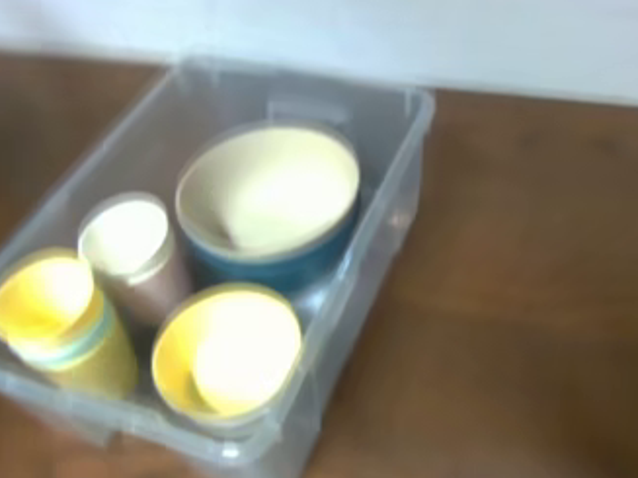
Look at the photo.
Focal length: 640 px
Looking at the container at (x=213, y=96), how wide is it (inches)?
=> 11.1 inches
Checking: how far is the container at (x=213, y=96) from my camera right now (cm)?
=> 65.8 centimetres
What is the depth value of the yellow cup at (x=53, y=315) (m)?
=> 0.492 metres
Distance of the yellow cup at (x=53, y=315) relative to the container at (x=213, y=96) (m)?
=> 0.290 metres
